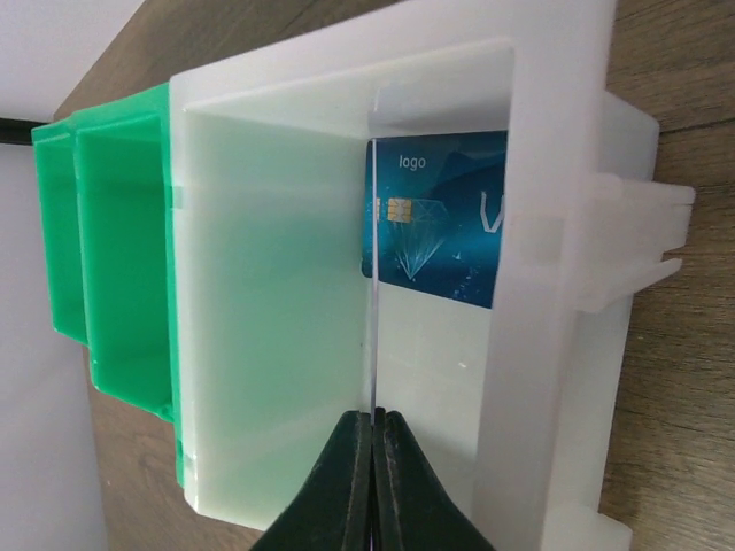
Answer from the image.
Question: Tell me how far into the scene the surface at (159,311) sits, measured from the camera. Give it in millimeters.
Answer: 254 mm from the camera.

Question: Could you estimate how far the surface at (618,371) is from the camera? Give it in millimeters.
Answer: Looks like 125 mm.

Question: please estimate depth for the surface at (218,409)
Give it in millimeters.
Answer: It's 152 mm away.

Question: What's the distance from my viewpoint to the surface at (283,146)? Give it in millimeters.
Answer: The surface at (283,146) sits about 151 mm away.

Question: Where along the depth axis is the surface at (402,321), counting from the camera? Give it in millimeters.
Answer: Maybe 181 mm.

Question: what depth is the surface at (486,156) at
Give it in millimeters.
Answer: Maybe 137 mm.

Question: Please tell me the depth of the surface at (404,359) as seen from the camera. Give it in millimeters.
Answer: About 182 mm.

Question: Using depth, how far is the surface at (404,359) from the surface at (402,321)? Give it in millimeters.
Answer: Somewhere around 16 mm.

